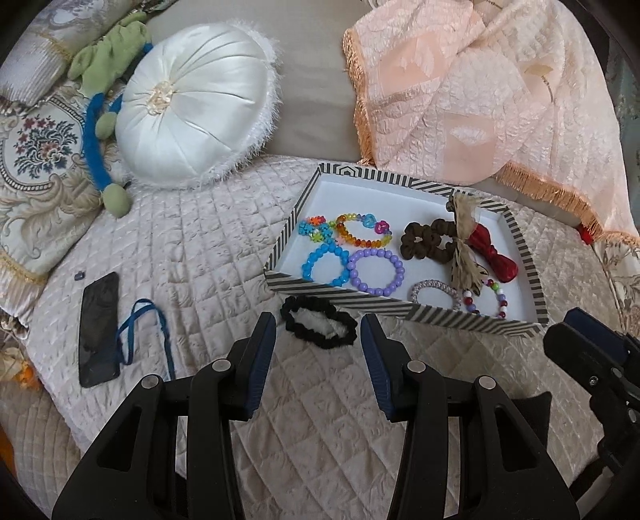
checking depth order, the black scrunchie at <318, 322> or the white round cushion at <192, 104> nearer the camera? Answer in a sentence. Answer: For the black scrunchie at <318, 322> versus the white round cushion at <192, 104>, closer to the camera is the black scrunchie.
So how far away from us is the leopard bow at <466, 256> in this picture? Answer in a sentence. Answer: From where the picture was taken, the leopard bow at <466, 256> is about 24.8 centimetres away.
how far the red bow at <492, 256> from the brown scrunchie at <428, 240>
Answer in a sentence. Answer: The estimated distance from the brown scrunchie at <428, 240> to the red bow at <492, 256> is 10.3 centimetres.
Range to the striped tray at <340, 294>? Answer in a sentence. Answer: In camera coordinates, the striped tray at <340, 294> has a depth of 22.9 centimetres.
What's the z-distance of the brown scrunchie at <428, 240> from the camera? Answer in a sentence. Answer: Along the camera's viewing axis, the brown scrunchie at <428, 240> is 27.5 centimetres out.
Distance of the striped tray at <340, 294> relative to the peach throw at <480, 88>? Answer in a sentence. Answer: The distance from the peach throw at <480, 88> to the striped tray at <340, 294> is 45.6 centimetres.
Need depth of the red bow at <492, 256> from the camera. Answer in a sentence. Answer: Along the camera's viewing axis, the red bow at <492, 256> is 27.0 centimetres out.
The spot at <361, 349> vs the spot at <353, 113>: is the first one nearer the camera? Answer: yep
